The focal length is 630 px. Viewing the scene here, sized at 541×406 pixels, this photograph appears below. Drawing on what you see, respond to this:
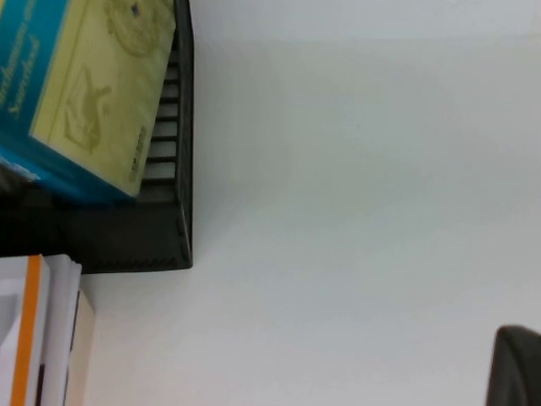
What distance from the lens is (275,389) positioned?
0.449 m

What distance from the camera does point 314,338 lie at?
0.469 m

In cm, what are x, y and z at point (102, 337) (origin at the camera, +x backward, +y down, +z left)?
(-46.8, 9.8, 12.3)

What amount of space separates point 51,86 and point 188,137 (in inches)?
6.63

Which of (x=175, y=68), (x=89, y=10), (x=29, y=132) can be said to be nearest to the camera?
(x=29, y=132)

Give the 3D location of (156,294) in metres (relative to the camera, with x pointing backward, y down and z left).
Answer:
(-0.487, 0.070, 0.087)

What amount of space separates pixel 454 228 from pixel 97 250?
28.2cm

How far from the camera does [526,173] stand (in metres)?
0.552

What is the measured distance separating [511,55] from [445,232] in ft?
0.739

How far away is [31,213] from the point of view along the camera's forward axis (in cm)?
41.6

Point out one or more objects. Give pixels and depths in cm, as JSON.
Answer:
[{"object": "stand", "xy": [179, 147], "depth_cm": 44.4}, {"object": "book", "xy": [88, 73], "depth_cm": 41.1}]

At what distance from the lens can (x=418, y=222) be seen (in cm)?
52.4

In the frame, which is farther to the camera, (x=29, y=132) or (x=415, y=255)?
(x=415, y=255)

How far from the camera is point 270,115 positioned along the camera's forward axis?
58.4cm

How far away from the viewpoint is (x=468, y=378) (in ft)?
1.486

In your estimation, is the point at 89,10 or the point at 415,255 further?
the point at 415,255

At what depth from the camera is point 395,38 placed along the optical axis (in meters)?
0.642

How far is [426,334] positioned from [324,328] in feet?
0.247
